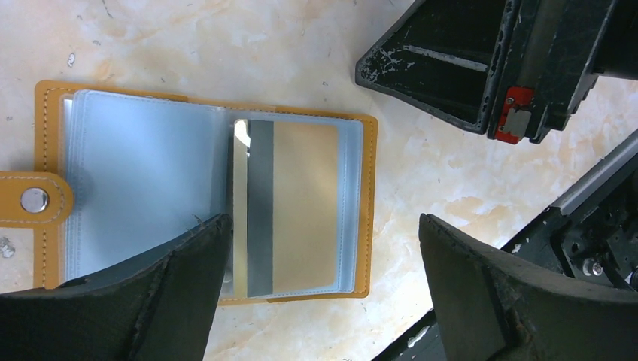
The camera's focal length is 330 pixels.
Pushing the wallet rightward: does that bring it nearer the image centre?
yes
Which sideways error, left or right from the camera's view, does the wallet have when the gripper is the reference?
left
